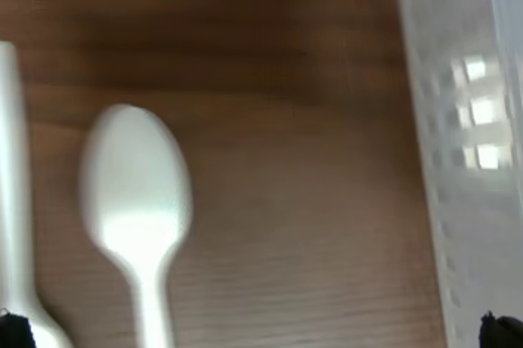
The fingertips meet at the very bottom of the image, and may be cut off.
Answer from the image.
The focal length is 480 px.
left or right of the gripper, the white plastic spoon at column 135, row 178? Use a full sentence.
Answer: To reach the white plastic spoon at column 135, row 178, the hand has to go left.
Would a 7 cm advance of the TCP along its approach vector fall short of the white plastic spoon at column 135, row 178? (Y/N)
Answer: Y.
